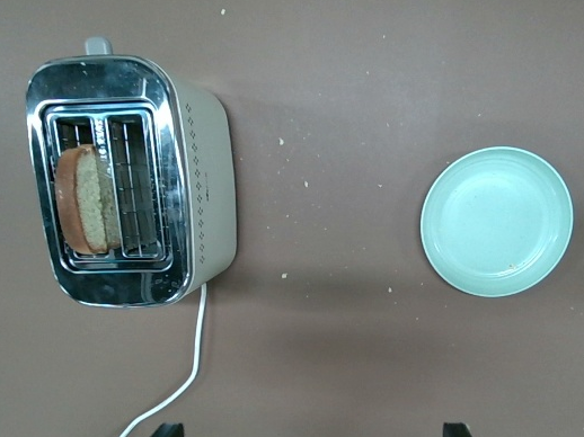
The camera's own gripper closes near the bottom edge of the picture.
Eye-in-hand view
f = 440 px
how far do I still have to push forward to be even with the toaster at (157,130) ~267 mm.
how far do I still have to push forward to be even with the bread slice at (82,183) ~245 mm.
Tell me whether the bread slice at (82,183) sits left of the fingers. Yes.
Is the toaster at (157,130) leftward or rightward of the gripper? Left.
